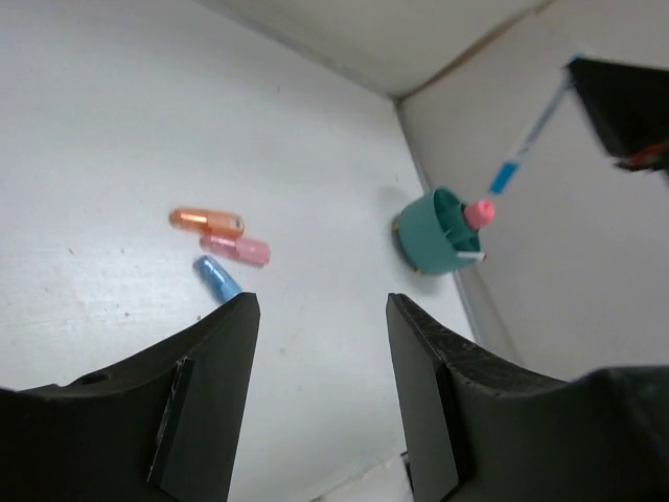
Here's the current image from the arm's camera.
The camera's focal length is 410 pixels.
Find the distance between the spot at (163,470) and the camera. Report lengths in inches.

Depth: 2.8 inches.

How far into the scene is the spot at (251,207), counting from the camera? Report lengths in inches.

The camera is 20.8 inches from the spot at (251,207).

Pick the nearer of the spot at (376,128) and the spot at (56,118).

The spot at (56,118), it seems.

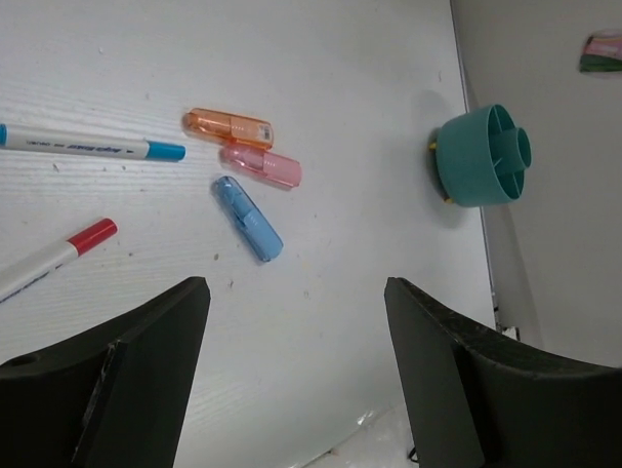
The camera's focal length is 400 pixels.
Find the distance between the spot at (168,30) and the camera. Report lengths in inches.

Depth: 12.9 inches.

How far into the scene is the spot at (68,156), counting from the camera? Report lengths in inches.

The camera is 10.4 inches from the spot at (68,156).

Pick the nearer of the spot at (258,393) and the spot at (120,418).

The spot at (120,418), it seems.

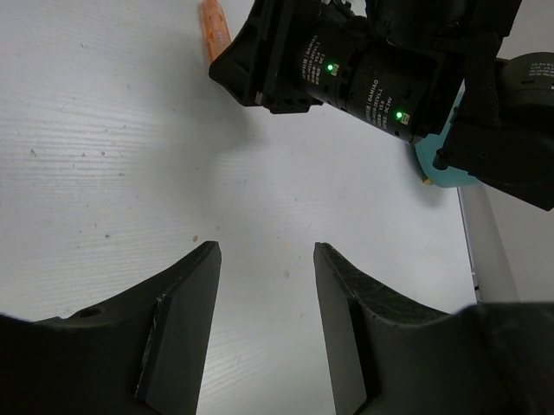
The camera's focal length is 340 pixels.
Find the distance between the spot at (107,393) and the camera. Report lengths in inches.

Depth: 2.4 inches.

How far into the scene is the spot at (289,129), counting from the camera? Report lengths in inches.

The camera is 15.2 inches from the spot at (289,129).

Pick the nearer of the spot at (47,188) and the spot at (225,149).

The spot at (47,188), it seems.

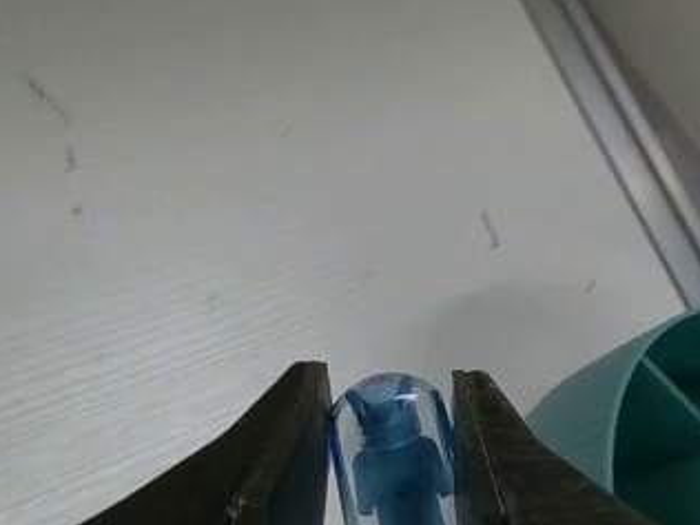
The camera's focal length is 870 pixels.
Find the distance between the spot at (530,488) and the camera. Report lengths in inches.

Depth: 3.5 inches.

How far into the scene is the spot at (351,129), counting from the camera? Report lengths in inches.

The camera is 15.7 inches from the spot at (351,129).

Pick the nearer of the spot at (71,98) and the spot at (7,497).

The spot at (7,497), it seems.

